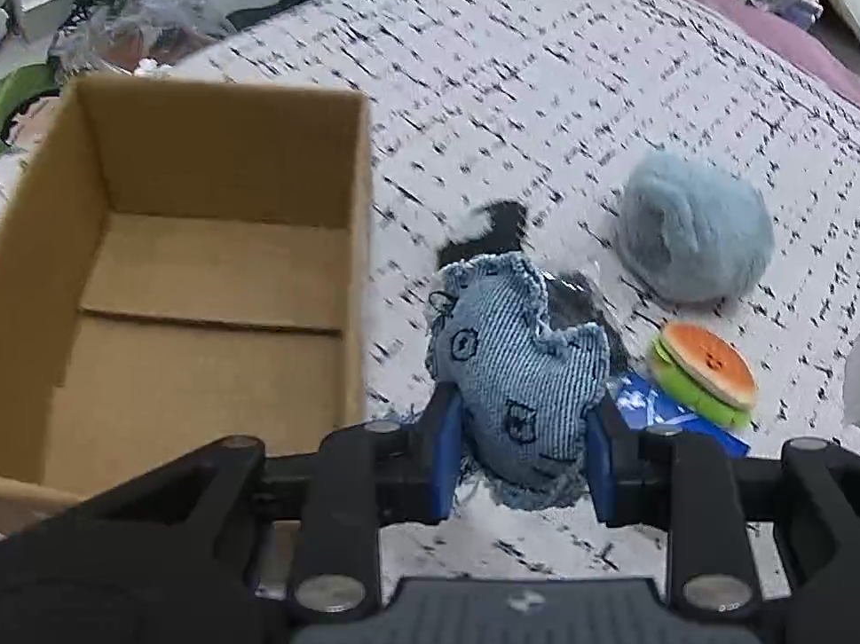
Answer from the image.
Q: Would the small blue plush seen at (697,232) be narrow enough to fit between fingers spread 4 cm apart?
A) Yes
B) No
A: B
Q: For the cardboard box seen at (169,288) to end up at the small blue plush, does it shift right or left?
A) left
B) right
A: B
